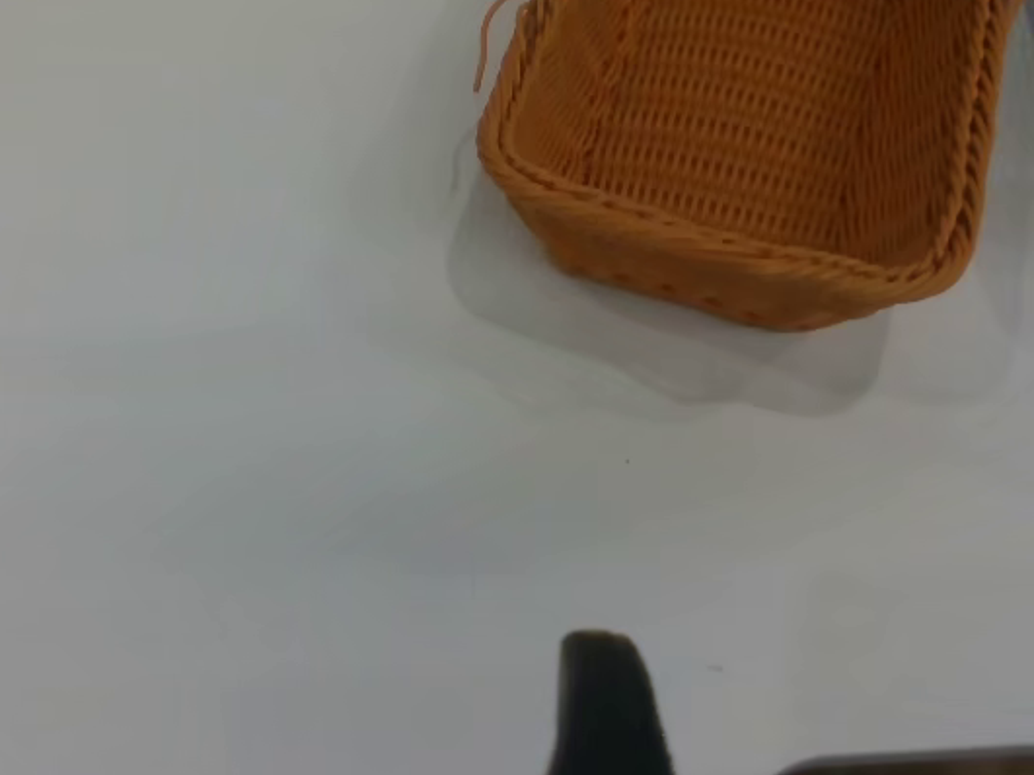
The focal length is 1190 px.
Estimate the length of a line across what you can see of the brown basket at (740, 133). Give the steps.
True span ≈ 21.0 cm
Edges: (480, 135), (994, 135)
Span in pixels = 994 - 480 = 514 px
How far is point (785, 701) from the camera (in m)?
0.48
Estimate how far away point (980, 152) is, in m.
0.49
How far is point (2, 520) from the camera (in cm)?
51.6
